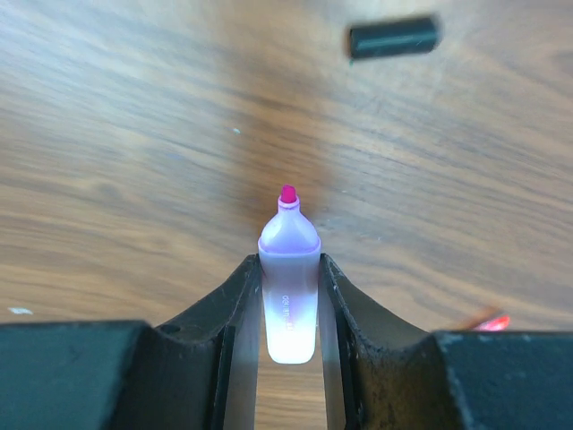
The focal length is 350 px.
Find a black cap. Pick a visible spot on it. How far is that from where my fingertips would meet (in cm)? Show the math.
Where the fingertips would meet: pixel (290, 263), depth ≈ 14.9 cm
Black cap: pixel (414, 35), depth ≈ 12.7 cm
Forward = object depth − fingertip depth = 12.7 − 14.9 = -2.2 cm
Right of the fingertips ≈ 4.6 cm
Down from the fingertips ≈ -8.5 cm
Straight-line distance = √(forward² + right² + down²) = √((-2.2)² + 4.6² + (-8.5)²) = 9.9 cm
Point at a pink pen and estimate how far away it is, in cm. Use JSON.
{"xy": [289, 241], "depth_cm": 12.9}
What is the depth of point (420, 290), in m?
0.200
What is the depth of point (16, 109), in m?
0.140
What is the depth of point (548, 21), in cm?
13.4
